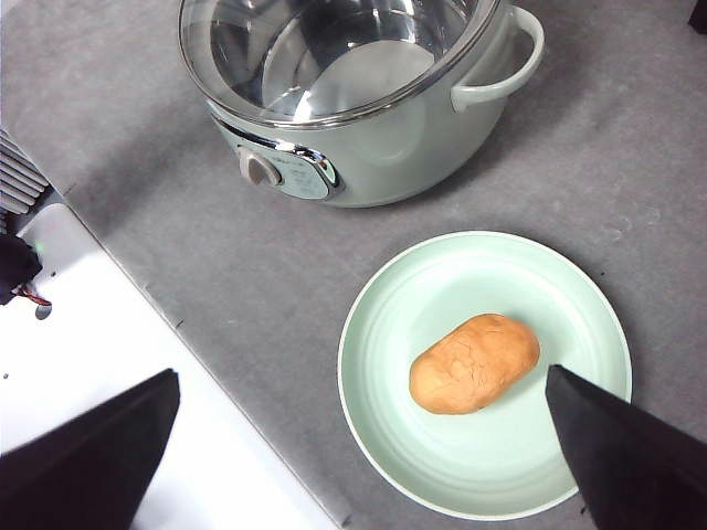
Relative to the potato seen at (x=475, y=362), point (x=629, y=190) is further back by seven centimetres.
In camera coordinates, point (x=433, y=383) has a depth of thirty-three centimetres.
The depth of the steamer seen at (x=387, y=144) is thirty-four centimetres.
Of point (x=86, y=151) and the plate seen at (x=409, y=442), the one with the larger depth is point (x=86, y=151).
